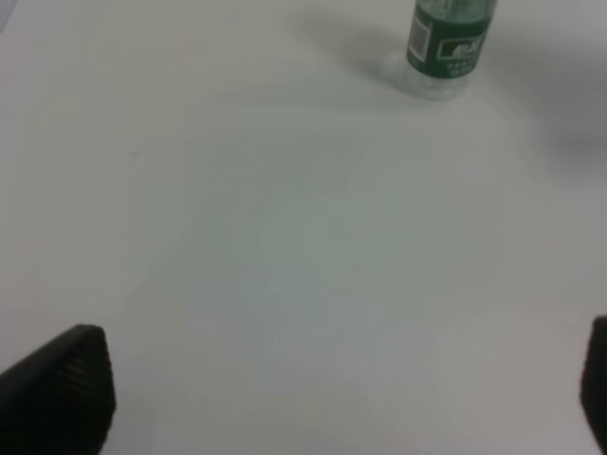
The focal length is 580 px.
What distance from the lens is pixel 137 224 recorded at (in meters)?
0.37

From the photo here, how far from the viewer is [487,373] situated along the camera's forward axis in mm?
306

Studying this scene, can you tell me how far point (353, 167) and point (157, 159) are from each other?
13.8cm

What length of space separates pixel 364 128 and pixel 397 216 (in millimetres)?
87

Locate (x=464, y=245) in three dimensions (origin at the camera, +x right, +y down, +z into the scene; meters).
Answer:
(0.100, 0.013, 0.360)

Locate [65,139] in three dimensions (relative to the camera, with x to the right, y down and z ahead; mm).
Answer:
(-172, -61, 422)

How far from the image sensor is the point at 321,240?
0.36m

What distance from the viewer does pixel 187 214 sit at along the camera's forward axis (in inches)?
14.82

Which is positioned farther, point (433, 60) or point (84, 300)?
point (433, 60)

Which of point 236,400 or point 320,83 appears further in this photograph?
point 320,83

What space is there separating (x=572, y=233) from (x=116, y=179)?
30.1 cm

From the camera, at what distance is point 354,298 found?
0.34m

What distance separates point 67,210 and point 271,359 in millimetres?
173

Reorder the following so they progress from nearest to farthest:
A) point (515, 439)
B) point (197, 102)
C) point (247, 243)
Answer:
point (515, 439) < point (247, 243) < point (197, 102)

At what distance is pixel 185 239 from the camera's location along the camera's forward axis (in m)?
0.36

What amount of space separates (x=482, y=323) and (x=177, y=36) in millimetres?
352

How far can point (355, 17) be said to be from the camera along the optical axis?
0.52 m

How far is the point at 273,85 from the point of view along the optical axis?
46.1 cm

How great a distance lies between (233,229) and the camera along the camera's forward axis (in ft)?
1.21

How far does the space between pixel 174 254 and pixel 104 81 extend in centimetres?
19.1

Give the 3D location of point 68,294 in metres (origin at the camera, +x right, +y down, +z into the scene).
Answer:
(-0.136, 0.041, 0.338)

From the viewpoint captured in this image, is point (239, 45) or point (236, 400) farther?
point (239, 45)

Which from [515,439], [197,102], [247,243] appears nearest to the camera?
[515,439]
